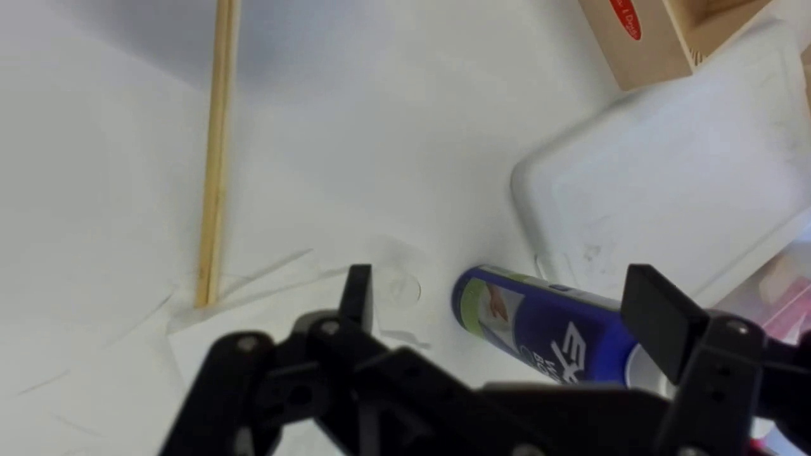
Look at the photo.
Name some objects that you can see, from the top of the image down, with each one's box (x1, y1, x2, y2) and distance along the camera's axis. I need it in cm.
- wooden box: [578, 0, 773, 90]; 33.3 cm
- white plastic container: [512, 23, 811, 307]; 40.8 cm
- clear plastic container: [714, 228, 811, 455]; 42.4 cm
- blue marker eraser bottle: [452, 266, 672, 395]; 22.5 cm

